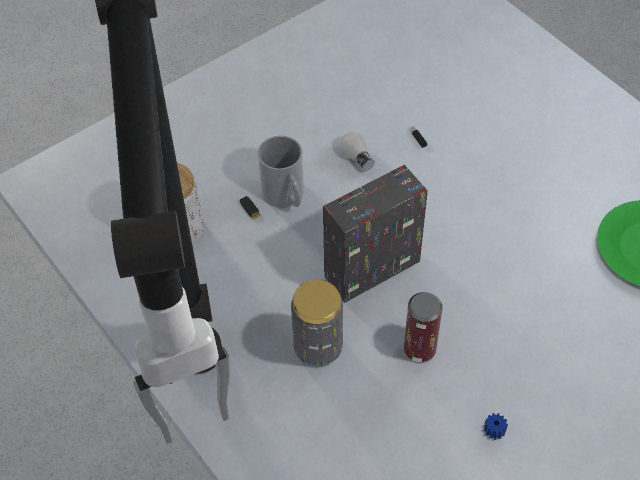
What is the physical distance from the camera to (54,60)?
333.5 centimetres

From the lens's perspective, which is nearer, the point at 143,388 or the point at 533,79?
the point at 143,388

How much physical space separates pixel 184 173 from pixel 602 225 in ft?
2.388

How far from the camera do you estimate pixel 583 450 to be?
1.604 meters

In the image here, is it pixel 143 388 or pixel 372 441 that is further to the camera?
pixel 372 441

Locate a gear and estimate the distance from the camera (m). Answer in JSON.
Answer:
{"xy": [495, 426], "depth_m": 1.605}

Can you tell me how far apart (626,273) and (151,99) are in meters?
0.987

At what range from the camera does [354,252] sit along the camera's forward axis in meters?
1.662

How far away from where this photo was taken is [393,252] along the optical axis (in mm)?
1735

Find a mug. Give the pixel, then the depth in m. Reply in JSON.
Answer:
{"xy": [281, 181], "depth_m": 1.825}

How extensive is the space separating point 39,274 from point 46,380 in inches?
13.04

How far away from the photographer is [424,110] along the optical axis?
2.019m

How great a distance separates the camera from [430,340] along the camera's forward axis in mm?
1642

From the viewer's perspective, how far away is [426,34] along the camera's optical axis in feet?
7.024

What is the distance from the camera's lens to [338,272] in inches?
67.70

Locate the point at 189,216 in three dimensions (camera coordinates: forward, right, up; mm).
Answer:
(1777, -220, 40)

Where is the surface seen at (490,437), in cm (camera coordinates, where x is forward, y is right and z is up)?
(161.5, 26.2, -30.3)

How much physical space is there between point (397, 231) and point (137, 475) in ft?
3.762

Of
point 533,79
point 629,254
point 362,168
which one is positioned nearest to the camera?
point 629,254
